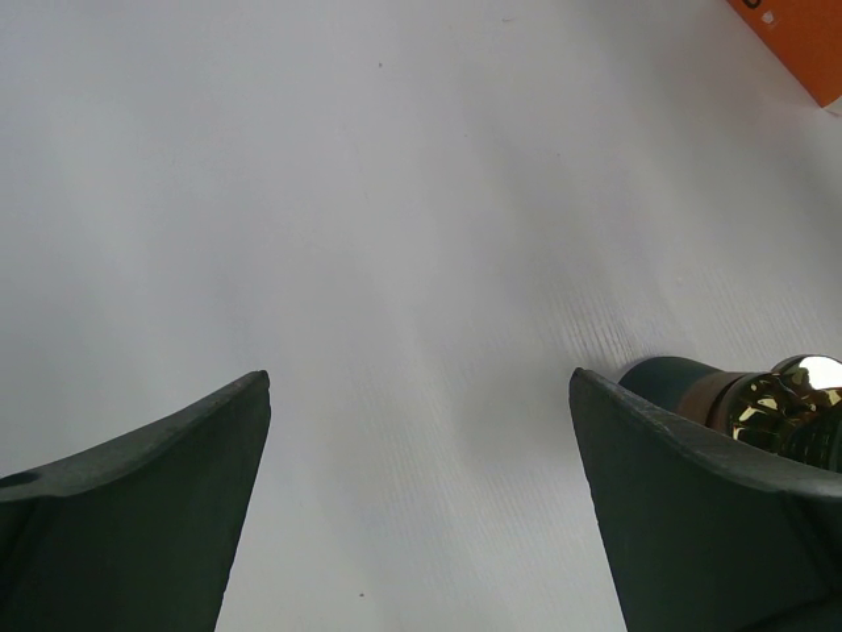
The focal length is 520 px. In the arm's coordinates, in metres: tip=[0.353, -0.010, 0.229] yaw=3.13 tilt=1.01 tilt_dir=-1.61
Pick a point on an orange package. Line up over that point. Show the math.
Orange package: pixel (803, 29)
Spot straight below the gripper: (407, 383)
Error right in the picture: about 0.287 m
Error up in the picture: about 0.254 m
Picture right, in the arm's axes = (cos(yaw), sin(yaw)) = (cos(3.13), sin(3.13)) = (-1.000, 0.012)
Picture up, in the arm's axes = (-sin(yaw), cos(yaw)) = (-0.012, -1.000)
Move = error right * picture right + error up * picture up = 0.287 * (-1.000, 0.012) + 0.254 * (-0.012, -1.000) = (-0.290, -0.251) m
Target = tip + move = (0.353, -0.010) + (-0.290, -0.251) = (0.063, -0.261) m
Distance to move = sqrt((-0.290)^2 + (-0.251)^2) = 0.384 m
Lined up to begin with (within 0.02 m)? 0.384 >= 0.02, so no
